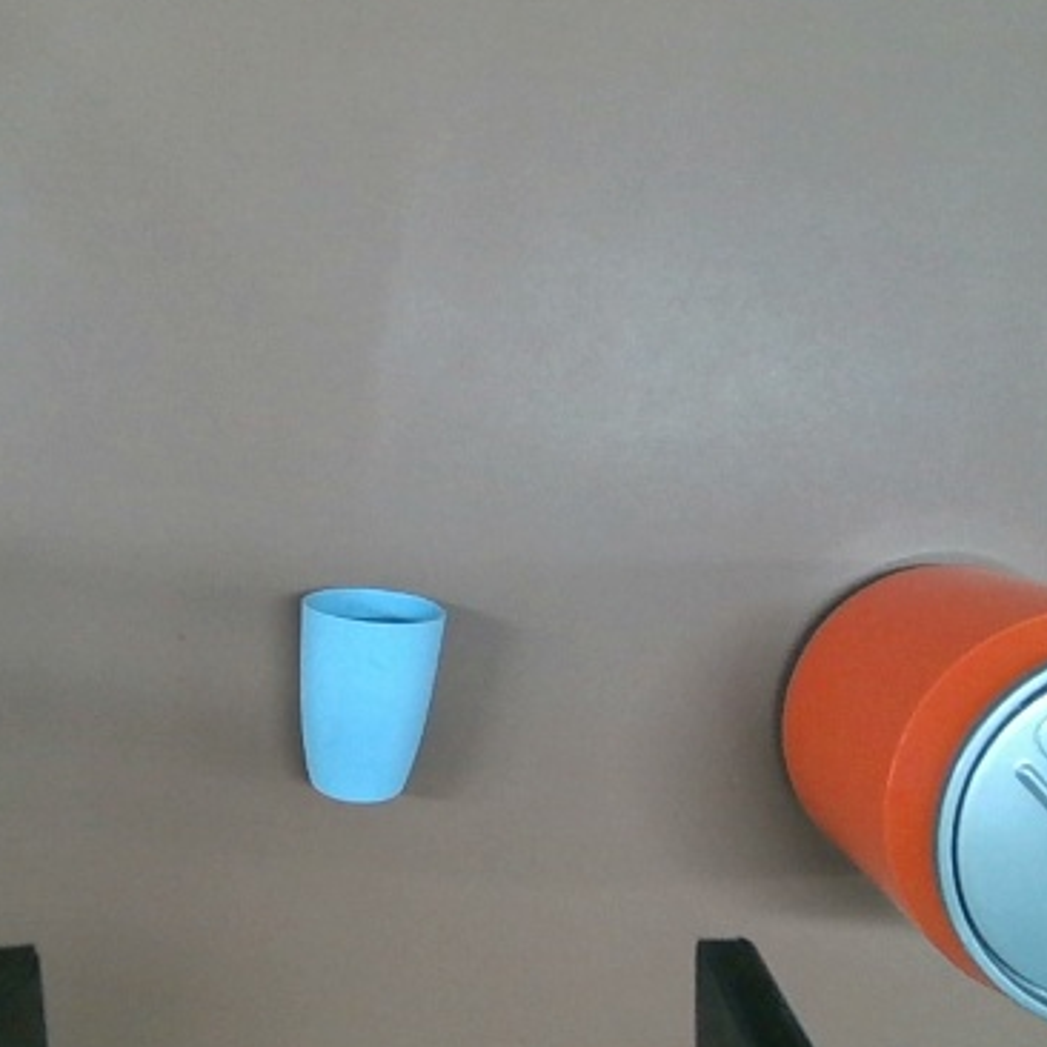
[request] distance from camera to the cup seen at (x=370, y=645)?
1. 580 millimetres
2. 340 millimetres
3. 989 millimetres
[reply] 1
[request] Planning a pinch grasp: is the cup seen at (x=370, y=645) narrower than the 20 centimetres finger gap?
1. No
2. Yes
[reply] 2
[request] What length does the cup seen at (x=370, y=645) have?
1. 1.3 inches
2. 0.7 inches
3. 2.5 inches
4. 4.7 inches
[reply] 4
